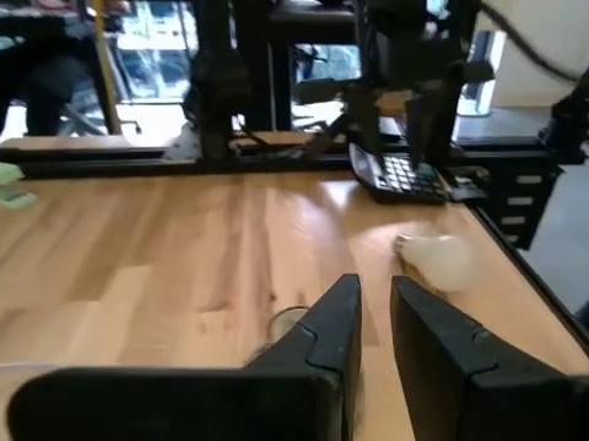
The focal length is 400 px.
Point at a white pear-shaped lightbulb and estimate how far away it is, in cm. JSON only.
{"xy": [439, 255], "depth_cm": 45.5}
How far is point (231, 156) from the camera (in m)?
0.61
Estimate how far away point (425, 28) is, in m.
0.33
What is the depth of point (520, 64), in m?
3.13
